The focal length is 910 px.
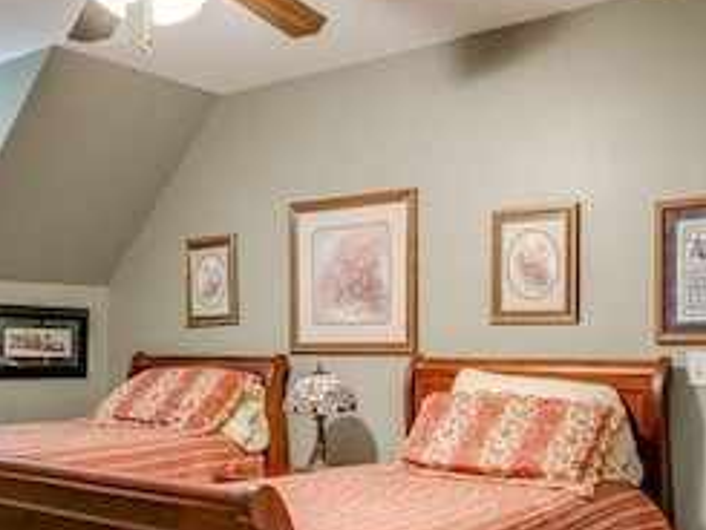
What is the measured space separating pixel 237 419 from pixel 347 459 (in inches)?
21.1

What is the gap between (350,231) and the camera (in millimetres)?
4071

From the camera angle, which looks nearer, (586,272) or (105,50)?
(586,272)

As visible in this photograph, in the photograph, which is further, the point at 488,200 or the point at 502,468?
the point at 488,200

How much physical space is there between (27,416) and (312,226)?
192 centimetres

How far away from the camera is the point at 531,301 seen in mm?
3523

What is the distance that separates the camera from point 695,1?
330cm

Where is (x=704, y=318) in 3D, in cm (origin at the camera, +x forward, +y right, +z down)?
(316, 120, 19)

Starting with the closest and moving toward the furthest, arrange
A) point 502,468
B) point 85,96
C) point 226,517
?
point 226,517
point 502,468
point 85,96

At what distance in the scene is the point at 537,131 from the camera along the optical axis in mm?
3599

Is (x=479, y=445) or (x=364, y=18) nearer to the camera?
(x=479, y=445)

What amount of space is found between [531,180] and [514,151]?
0.46 feet

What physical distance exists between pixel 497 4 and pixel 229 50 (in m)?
1.17

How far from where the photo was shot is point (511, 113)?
3674mm

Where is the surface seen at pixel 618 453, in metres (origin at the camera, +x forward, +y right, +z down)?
(3.03, 0.89, 0.64)

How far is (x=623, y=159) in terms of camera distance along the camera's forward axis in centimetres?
339

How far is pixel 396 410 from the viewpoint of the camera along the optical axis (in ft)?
12.7

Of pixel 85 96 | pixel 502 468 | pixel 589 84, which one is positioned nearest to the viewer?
pixel 502 468

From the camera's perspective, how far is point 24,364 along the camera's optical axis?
15.5ft

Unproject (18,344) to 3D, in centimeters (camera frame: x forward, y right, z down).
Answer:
(471, -177, 43)

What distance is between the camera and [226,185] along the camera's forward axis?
4621mm

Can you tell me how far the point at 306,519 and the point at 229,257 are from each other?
2429 mm

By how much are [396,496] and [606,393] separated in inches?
37.8
